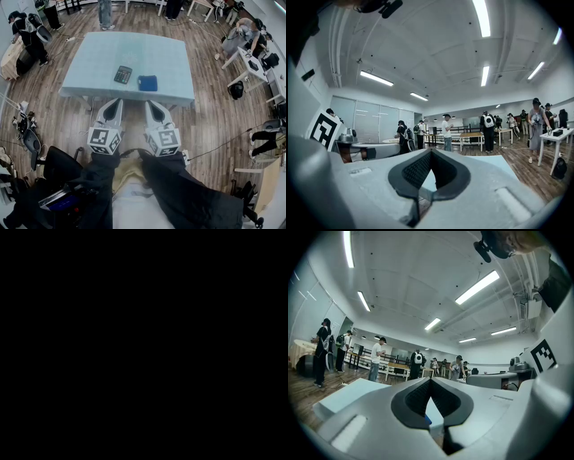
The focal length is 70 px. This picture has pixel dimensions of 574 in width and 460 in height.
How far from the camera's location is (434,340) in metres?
5.005

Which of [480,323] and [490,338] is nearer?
[480,323]

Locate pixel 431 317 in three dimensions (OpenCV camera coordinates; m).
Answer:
(0.081, -1.497, 3.567)

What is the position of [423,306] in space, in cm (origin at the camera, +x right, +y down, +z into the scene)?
(-35.9, -179.9, 298.9)

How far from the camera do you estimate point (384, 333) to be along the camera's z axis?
11.362 ft

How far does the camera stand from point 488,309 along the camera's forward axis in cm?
208.0

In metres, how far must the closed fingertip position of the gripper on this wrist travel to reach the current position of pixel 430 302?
3.173

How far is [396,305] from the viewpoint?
301.1 centimetres

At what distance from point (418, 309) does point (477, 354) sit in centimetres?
498.6

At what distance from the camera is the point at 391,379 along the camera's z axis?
8.726 ft

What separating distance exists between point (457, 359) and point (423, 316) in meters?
2.903

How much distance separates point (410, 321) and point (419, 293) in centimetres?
224.0

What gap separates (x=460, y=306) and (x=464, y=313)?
0.358 metres

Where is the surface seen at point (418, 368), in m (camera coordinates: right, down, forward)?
(-0.574, 1.091, 2.885)

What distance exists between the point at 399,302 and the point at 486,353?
20.231 feet

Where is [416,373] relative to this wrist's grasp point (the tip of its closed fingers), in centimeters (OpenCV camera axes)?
(-65.8, 125.1, 271.1)

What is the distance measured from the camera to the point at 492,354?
11.308ft

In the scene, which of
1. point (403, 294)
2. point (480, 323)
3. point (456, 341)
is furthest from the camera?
point (456, 341)

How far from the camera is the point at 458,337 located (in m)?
4.973

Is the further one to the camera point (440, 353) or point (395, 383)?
point (440, 353)

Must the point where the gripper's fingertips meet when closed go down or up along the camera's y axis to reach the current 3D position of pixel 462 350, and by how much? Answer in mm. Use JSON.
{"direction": "down", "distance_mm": 524}

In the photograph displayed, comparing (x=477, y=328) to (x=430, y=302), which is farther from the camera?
(x=477, y=328)

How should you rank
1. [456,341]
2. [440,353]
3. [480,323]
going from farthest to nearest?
[440,353], [456,341], [480,323]

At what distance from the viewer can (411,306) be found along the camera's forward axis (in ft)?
9.881

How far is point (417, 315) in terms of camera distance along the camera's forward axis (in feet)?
12.075

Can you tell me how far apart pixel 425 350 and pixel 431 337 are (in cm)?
211.1

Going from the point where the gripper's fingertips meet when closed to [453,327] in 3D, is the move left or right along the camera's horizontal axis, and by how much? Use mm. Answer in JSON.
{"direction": "right", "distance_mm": 1428}
